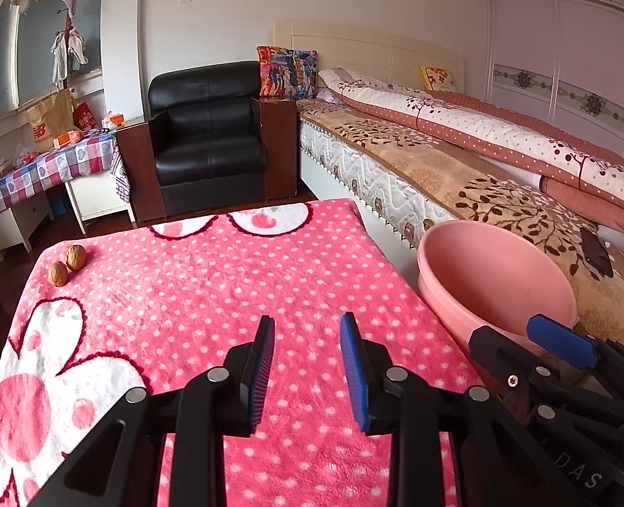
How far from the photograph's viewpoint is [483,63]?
79.08 inches

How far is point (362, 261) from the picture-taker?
12.95 inches

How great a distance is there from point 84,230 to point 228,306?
161.9 centimetres

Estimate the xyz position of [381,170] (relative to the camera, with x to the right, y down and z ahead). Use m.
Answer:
(0.206, -0.243, 0.775)

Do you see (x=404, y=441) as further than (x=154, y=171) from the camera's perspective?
No

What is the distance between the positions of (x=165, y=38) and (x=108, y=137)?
95.5 cm

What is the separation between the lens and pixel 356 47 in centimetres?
162.5

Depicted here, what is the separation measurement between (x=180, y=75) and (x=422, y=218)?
5.717 ft

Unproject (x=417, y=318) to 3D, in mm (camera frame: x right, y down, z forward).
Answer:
(103, 63, 252)

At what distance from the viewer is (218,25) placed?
1.34 meters

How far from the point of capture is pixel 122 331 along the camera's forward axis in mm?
233

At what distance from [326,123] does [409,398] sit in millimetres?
1138

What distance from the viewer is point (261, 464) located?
15.0cm

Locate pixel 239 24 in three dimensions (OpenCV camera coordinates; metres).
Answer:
(-0.488, -1.574, 1.380)

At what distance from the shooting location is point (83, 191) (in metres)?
1.14

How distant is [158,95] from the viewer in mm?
1387

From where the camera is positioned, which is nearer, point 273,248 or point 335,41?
point 273,248

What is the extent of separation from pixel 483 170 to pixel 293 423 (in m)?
0.70

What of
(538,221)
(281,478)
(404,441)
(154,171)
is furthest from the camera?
(154,171)

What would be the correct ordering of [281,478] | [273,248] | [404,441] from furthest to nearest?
[273,248] > [281,478] > [404,441]

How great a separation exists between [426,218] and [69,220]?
2.11 meters

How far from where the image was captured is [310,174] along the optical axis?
4.462ft

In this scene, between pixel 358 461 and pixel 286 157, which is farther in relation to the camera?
pixel 286 157
